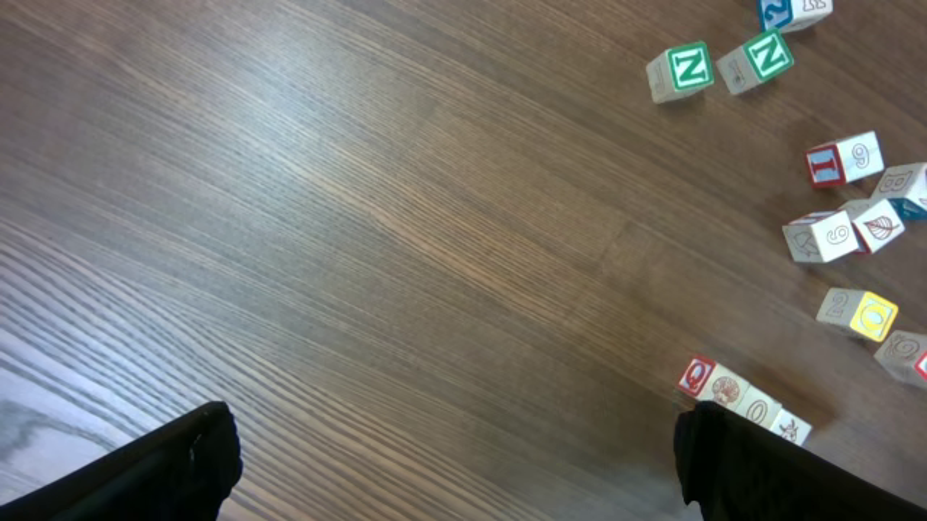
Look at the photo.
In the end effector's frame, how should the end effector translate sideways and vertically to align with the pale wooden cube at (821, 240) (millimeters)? The gripper should go 257 millimeters to the right and 62 millimeters down.
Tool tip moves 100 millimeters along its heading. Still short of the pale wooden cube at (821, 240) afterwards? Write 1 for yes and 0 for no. 1
